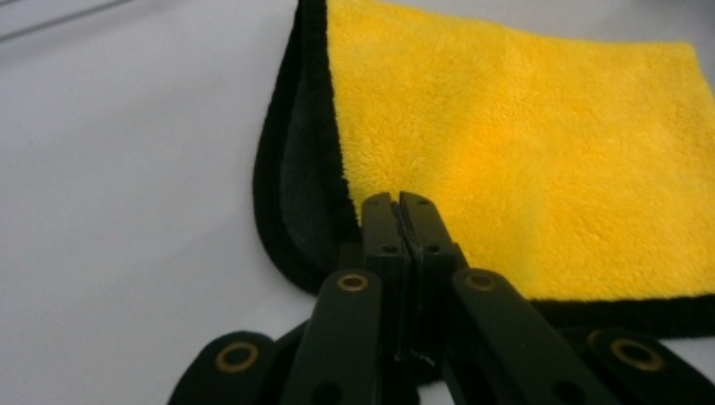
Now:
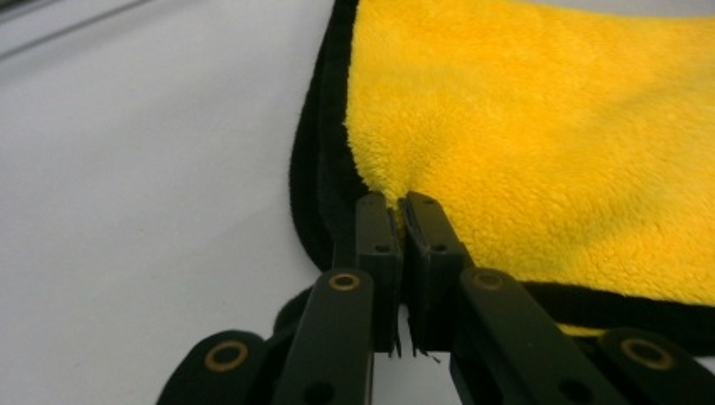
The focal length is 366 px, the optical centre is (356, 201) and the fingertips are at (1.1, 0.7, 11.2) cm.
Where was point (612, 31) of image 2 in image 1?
[546, 47]
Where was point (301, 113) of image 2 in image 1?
[264, 124]
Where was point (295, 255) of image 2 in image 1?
[260, 263]
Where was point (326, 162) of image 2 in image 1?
[290, 171]
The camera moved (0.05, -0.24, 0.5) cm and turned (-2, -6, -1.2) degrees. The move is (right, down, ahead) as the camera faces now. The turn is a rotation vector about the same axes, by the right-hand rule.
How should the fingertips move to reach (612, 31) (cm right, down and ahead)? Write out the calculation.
Match in image 1: (546, 47)
Lens distortion: small
Without the rotation = (546, 47) rotated by (2, 6, 1.2) degrees = (605, 26)
Parallax in x = 605 - 612 = -7 px, too small to triangulate
Estimated depth ≈ 16.7 cm
Right of the camera ≈ 11.8 cm
Down from the camera ≈ -7.9 cm
From the fingertips = (right, down, depth) - fingertips = (11.8, -7.9, 16.7) - (1.1, 0.7, 11.2) = (10.7, -8.6, 5.5) cm
Between the fingers? no
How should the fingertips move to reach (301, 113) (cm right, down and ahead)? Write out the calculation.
Match in image 1: (264, 124)
Lens distortion: small
Without the rotation = (264, 124) rotated by (2, 6, 1.2) degrees = (305, 111)
Parallax in x = 305 - 301 = 4 px, too small to triangulate
Estimated depth ≈ 15.1 cm
Right of the camera = (x - centre x) * depth / focal length = (301 - 356) * 15.1 / 366 = -2.3 cm
Down from the camera = (y - centre y) * depth / focal length = (113 - 201) * 15.1 / 366 = -3.6 cm
From the fingertips = (right, down, depth) - fingertips = (-2.3, -3.6, 15.1) - (1.1, 0.7, 11.2) = (-3.4, -4.3, 3.9) cm
Between the fingers? no
